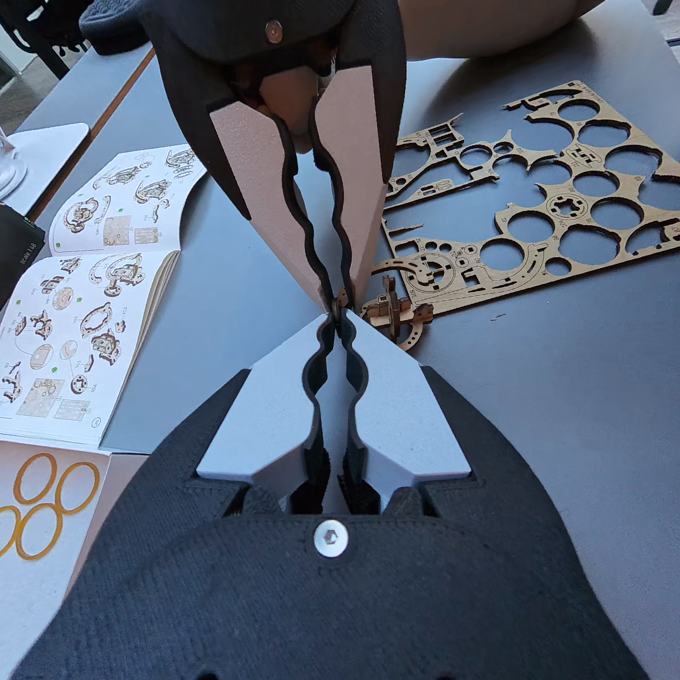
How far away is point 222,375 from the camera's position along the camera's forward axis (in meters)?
0.18

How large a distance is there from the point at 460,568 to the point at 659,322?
180 mm

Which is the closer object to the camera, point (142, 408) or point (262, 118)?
point (262, 118)

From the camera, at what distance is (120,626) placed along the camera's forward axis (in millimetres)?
41

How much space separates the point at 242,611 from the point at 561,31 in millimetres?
443

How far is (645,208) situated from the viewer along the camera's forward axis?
0.549 ft

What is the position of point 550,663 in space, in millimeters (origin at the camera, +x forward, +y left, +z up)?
(38, -28, -43)

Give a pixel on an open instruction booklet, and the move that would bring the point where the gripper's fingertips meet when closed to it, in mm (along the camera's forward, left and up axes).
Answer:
(81, 287), offset (74, 205, 28)

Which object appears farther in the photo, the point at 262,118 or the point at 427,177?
the point at 427,177

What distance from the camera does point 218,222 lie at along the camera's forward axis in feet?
0.80

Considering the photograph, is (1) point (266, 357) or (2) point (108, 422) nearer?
(1) point (266, 357)

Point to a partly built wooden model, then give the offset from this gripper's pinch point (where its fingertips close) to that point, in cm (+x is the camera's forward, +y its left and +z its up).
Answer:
(394, 313), offset (-1.2, -2.8, -0.1)

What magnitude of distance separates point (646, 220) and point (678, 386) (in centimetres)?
9.8

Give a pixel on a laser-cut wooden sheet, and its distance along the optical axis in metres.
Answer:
[533,220], 0.184 metres

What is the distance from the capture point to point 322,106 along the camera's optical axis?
112 millimetres

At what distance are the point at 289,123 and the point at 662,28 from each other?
7.853 ft

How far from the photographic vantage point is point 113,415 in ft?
0.61

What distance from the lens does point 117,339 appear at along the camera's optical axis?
206mm

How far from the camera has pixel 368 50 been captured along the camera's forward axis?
106 mm

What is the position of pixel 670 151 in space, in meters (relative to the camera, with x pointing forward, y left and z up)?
(0.184, -0.214, 0.122)
